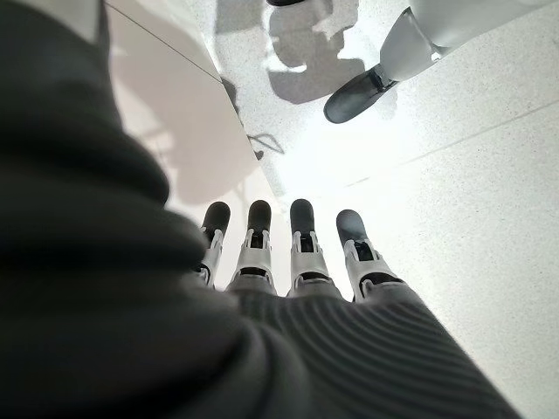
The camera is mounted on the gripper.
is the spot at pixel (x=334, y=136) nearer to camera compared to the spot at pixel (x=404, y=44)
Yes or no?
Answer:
No
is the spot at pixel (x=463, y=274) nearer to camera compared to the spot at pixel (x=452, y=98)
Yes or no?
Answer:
No
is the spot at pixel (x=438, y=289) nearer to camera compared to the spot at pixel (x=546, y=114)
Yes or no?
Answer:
No
